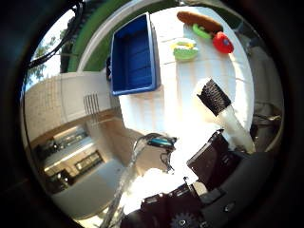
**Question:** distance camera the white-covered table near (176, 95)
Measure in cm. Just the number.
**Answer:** 27.8

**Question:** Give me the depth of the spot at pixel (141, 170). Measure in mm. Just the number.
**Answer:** 2137

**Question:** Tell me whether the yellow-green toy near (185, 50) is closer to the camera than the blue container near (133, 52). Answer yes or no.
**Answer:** yes

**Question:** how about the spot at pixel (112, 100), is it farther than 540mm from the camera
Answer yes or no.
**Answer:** yes

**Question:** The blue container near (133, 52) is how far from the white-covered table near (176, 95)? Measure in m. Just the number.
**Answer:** 0.325

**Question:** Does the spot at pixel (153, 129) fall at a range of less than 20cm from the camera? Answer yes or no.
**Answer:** no

